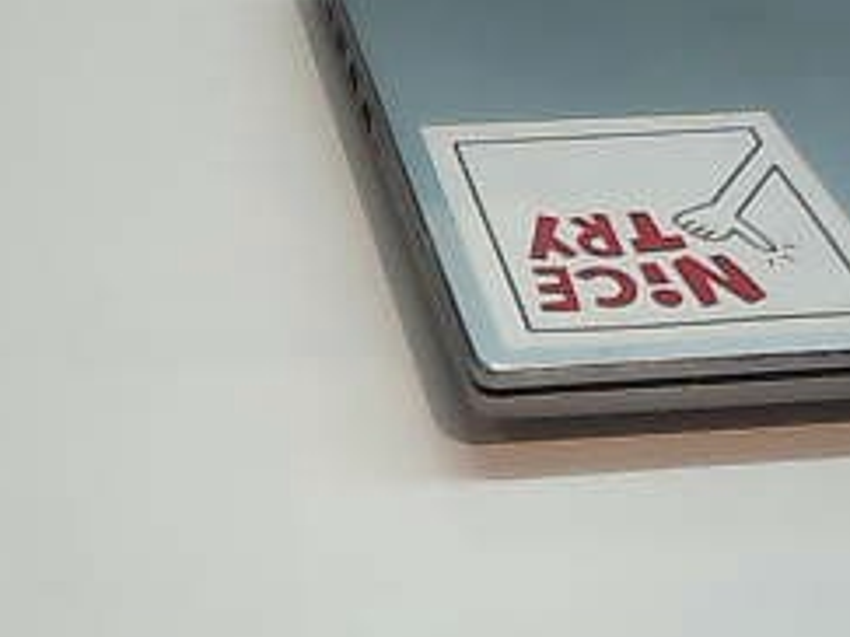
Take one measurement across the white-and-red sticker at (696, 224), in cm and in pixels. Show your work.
Physical span ≈ 9.0 cm
Edges: (463, 234), (848, 219)
Span in pixels = √((848 - 463)² + (234 - 219)²) = 385 px
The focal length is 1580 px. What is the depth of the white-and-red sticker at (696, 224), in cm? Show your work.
Distance from the camera = focal length · physical span / span in pixels = 1580 · 9.0 / 385 = 36.9 cm
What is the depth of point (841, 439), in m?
0.333
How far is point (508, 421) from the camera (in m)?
0.335
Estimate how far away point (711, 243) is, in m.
0.357
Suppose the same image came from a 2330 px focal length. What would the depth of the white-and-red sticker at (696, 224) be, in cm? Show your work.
Distance from the camera = focal length · physical span / span in pixels = 2330 · 9.0 / 385 = 54.5 cm
